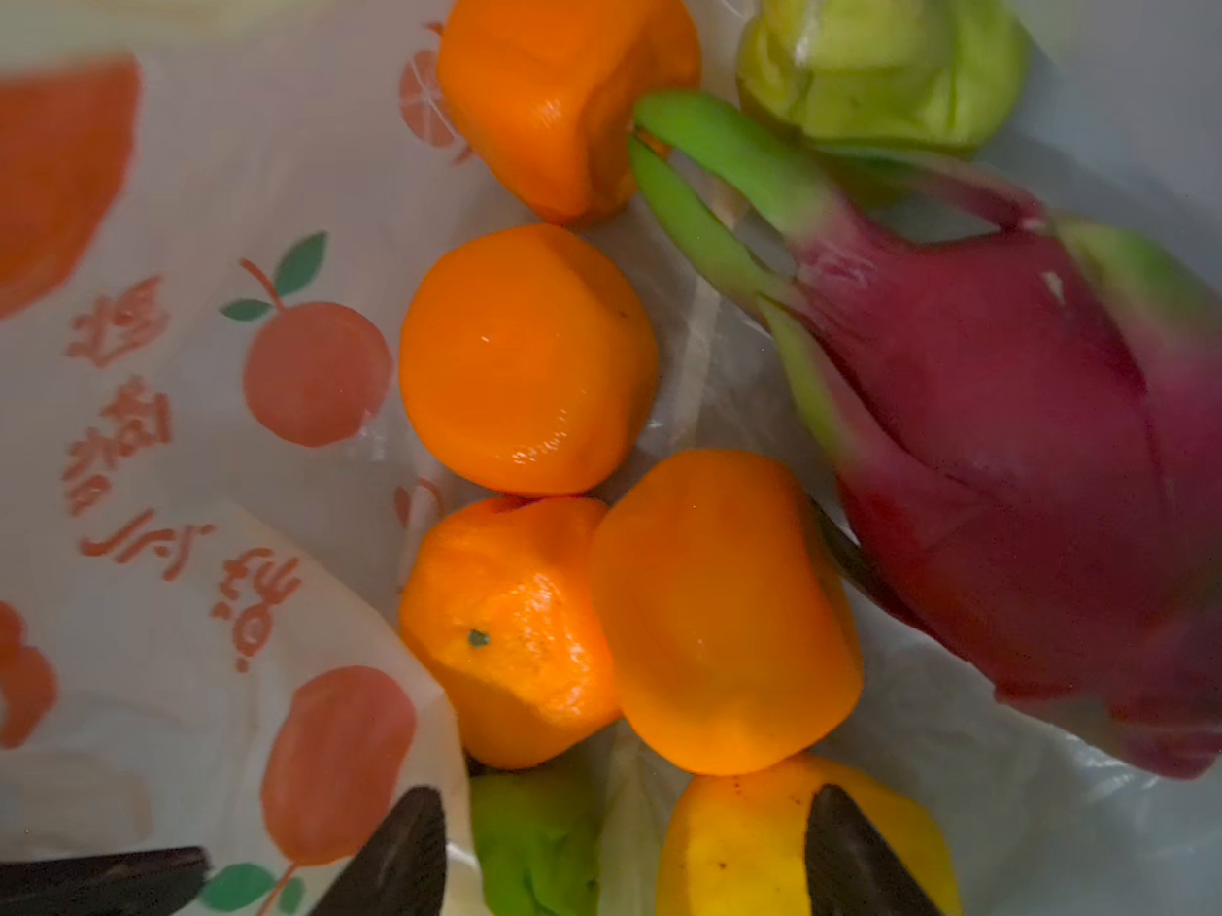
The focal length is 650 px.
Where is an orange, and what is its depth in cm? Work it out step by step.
Location: (720, 599)
Edge pixels: (607, 639), (840, 581)
Apparent size = √((840 - 607)² + (639 - 581)²) = 240 px
True size ≈ 5.9 cm
Distance = focal length · true size / apparent size = 650 · 5.9 / 240 = 16.0 cm
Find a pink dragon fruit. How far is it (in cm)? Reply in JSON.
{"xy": [1096, 494], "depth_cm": 11.2}
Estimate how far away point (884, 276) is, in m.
0.133
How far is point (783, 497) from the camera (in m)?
0.163
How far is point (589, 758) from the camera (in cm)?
19.9
